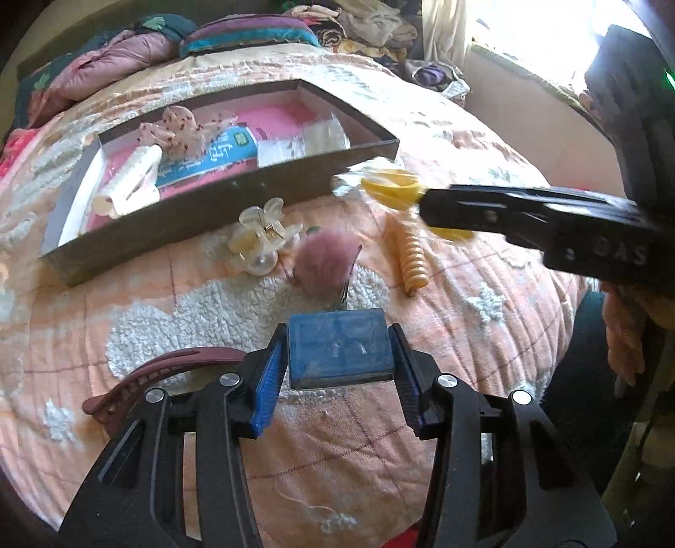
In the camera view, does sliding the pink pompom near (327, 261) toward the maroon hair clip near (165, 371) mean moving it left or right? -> Left.
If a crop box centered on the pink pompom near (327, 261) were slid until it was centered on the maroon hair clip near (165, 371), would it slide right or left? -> Left.
